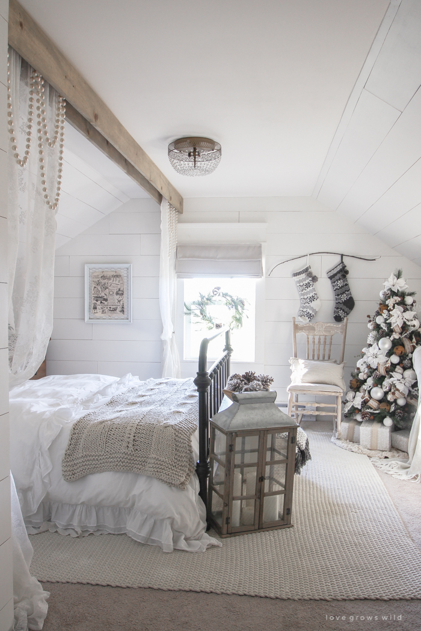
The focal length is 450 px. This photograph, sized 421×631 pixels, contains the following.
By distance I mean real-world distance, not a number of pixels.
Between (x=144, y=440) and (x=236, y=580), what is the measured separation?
2.44ft

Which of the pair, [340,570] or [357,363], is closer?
[340,570]

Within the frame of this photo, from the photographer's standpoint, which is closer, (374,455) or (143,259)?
(374,455)

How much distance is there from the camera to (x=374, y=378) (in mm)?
3793

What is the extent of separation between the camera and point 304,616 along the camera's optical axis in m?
1.70

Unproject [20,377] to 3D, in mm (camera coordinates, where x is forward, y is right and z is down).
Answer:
(1732, -729, 239)

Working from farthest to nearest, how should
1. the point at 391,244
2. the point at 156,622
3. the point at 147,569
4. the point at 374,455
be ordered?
1. the point at 391,244
2. the point at 374,455
3. the point at 147,569
4. the point at 156,622

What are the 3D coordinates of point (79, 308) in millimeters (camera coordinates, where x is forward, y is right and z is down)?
(4859, -1409, -74)

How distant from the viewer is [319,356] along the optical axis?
447 cm

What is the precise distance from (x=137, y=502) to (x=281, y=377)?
276 centimetres

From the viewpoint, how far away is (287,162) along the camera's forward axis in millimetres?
3648

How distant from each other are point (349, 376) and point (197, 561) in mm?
2935

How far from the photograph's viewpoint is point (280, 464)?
7.52 feet

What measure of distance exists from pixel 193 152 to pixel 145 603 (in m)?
2.68

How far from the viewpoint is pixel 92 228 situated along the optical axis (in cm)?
483

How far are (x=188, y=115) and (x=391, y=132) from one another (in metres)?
1.18

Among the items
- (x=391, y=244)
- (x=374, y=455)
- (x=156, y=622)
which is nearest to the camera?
(x=156, y=622)

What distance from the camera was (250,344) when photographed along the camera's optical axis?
4828mm

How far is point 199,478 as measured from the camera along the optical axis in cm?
234

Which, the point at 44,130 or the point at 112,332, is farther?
the point at 112,332

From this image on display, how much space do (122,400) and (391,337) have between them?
2267mm

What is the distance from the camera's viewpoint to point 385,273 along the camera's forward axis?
177 inches

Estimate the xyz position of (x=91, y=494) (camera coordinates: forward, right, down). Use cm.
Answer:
(222, -59, 89)
